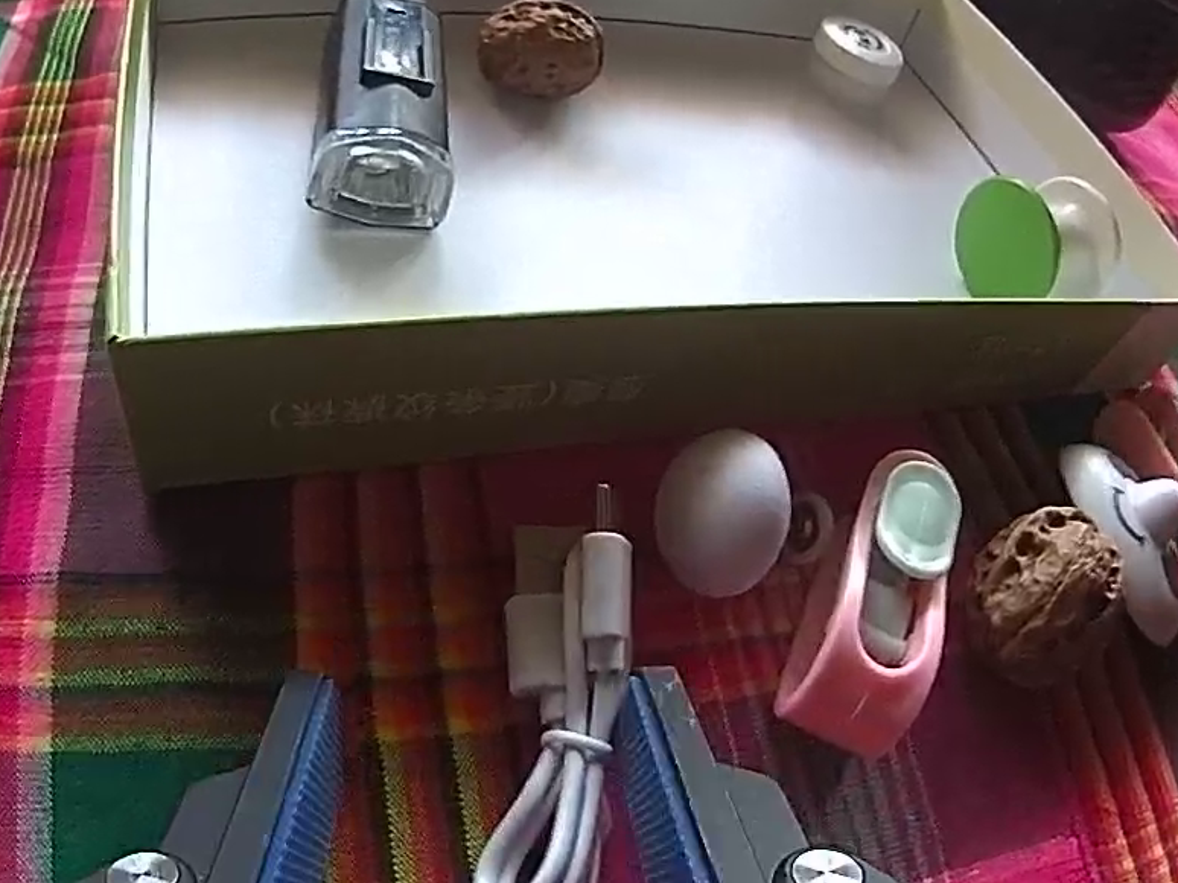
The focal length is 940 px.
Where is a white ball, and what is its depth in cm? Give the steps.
Position in the image: (720, 510)
Endpoints: (723, 430), (723, 597)
Apparent size = 597 − 430 = 167 px
Physical size ≈ 2.5 cm
Depth = focal length × physical size / apparent size = 940 × 2.5 / 167 = 14.1 cm
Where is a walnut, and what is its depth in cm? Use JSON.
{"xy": [542, 46], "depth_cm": 20.1}
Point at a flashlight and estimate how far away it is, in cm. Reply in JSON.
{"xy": [382, 122], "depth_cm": 17.0}
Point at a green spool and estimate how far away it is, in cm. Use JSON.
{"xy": [1014, 236], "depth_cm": 19.1}
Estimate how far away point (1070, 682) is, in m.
0.15
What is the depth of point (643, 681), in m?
0.11
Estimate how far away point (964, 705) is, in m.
0.14
